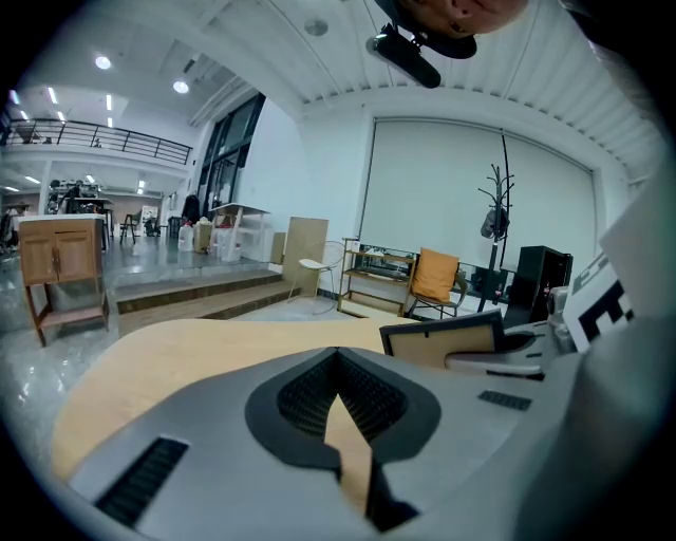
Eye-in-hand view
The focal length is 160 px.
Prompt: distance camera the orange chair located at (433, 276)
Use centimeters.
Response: 137.3 centimeters

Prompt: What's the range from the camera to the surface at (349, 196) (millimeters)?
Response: 1847 millimeters

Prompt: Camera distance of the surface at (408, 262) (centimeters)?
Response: 137.5 centimeters

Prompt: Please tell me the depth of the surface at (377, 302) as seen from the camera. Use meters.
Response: 1.764 meters

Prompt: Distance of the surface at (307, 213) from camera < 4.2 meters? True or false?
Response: True

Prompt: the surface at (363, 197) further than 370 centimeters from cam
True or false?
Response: False

